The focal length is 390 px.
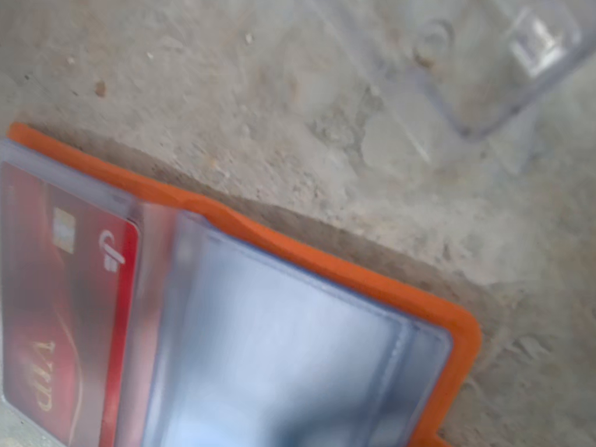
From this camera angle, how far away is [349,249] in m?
0.095

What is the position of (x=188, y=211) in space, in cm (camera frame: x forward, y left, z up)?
(10.6, 3.0, 0.2)

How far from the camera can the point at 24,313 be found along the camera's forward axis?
0.127 metres

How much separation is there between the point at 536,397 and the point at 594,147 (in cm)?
4.9

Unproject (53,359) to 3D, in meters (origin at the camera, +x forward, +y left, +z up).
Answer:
(0.124, 0.084, -0.043)

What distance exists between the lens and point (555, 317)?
8.3cm

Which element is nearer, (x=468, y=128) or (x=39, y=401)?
(x=468, y=128)

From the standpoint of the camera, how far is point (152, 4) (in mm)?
105

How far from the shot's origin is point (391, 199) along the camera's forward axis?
0.091 m

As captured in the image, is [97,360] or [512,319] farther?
[97,360]

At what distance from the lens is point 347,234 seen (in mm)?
95

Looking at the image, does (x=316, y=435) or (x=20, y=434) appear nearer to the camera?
(x=316, y=435)

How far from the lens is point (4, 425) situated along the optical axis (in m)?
0.158

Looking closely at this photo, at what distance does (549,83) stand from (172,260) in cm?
9.2

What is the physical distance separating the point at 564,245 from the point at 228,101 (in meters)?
0.079

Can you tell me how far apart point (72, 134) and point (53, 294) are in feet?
0.153

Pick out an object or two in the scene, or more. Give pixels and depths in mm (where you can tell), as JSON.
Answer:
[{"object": "facing clear sleeves", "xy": [279, 377]}, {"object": "red VIP credit card", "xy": [73, 327], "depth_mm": 118}]

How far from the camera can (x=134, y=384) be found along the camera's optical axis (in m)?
0.116
